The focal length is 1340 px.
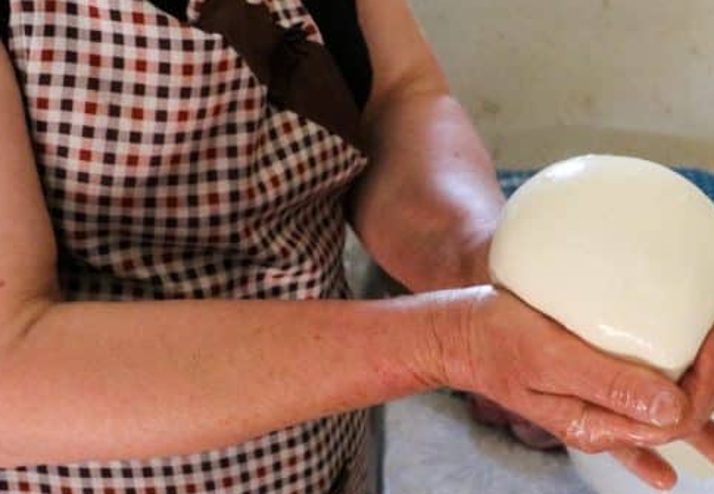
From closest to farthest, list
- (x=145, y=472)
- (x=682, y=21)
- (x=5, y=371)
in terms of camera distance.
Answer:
(x=5, y=371) → (x=145, y=472) → (x=682, y=21)

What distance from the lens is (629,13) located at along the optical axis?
1.89 m

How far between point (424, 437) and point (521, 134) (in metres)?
0.77

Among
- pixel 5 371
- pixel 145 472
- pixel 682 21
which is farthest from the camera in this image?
pixel 682 21

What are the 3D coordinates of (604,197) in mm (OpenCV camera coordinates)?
(160, -32, 863)

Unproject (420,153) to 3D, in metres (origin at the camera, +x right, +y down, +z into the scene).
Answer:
(0.05, -0.07, 1.08)

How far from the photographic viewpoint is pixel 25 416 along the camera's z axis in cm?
76

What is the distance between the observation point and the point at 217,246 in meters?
0.93

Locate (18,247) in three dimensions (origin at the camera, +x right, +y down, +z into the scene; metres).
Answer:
(-0.18, 0.00, 0.76)

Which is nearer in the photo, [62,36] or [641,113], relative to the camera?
[62,36]

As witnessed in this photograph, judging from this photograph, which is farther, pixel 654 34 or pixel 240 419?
pixel 654 34

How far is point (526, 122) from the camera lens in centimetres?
197

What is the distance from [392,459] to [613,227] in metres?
0.51

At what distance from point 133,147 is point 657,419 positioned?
36 cm

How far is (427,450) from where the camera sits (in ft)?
4.26

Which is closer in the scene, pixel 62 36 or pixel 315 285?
pixel 62 36

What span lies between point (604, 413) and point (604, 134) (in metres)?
1.22

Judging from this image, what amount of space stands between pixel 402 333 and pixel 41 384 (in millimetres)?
204

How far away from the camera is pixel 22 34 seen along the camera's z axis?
2.62 feet

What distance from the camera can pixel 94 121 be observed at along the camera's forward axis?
834mm

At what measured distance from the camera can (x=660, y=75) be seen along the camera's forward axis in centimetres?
191

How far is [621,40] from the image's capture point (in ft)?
6.23

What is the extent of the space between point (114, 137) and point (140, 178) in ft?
0.12
